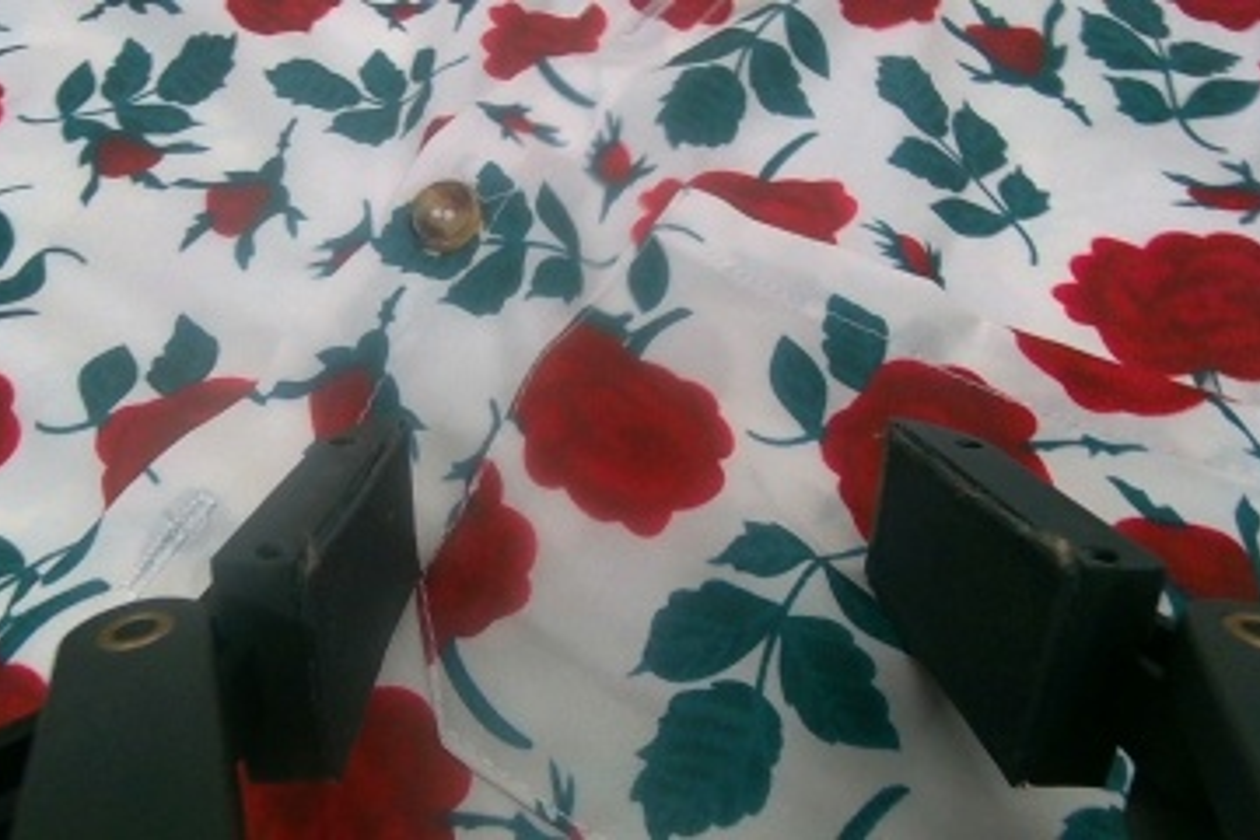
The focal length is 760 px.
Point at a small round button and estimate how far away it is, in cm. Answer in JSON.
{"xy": [446, 215], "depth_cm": 14.7}
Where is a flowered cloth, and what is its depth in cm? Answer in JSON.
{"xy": [617, 421], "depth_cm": 13.3}
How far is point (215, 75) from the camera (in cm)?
16.9
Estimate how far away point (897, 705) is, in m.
0.093
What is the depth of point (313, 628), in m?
0.068
